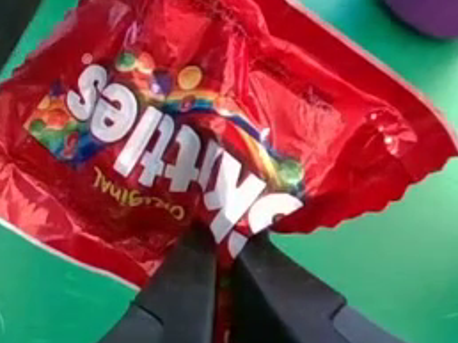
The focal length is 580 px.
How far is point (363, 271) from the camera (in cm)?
36.4
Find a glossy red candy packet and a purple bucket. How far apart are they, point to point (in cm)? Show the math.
Glossy red candy packet: at (196, 109), depth ≈ 10.9 cm
Purple bucket: at (453, 2), depth ≈ 44.5 cm
Difference across the image ≈ 24.0 cm
Depth difference = 44.5 - 10.9 = 33.6 cm
Straight-line distance = √(difference across the image² + depth difference²) = √(24.0² + 33.6²) = 41.3 cm
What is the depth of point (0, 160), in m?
0.123
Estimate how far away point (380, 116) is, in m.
0.110
